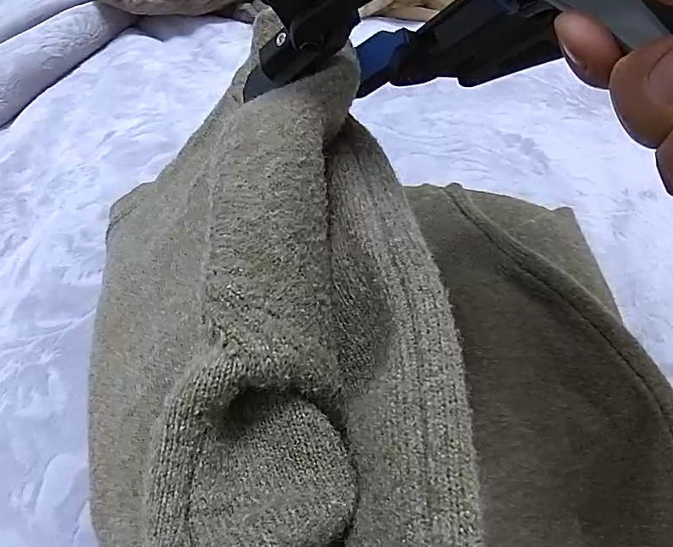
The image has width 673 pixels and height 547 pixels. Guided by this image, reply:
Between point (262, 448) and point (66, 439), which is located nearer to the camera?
point (262, 448)

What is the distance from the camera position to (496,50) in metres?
0.180

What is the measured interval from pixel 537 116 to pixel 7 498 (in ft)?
1.421

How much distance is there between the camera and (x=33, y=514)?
0.201 m

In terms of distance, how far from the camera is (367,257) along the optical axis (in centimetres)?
11.1

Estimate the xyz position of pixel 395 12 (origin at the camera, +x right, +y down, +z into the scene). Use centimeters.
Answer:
(6.3, -29.7, 53.7)

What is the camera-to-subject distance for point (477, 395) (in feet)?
0.712

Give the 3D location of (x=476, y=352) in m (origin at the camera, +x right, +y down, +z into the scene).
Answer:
(0.064, 0.034, 0.233)

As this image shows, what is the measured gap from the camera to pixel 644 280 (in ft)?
0.922

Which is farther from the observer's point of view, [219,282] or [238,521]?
[219,282]

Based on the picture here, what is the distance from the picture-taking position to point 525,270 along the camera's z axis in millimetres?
263

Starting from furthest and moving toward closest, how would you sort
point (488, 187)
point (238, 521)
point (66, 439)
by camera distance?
point (488, 187)
point (66, 439)
point (238, 521)

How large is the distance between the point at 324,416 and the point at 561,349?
0.172 metres

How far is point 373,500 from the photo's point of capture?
7.6cm

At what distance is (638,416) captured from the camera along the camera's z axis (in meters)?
0.193

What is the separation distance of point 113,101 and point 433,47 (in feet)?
1.145

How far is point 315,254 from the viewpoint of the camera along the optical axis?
107mm

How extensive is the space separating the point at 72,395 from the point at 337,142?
194mm

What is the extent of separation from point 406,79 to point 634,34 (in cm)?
11.3

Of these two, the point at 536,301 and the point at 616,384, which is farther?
the point at 536,301

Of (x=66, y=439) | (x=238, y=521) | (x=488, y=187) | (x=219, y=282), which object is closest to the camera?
(x=238, y=521)

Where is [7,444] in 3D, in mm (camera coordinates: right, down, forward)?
(-174, 78, 227)

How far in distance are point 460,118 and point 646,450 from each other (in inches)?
10.74
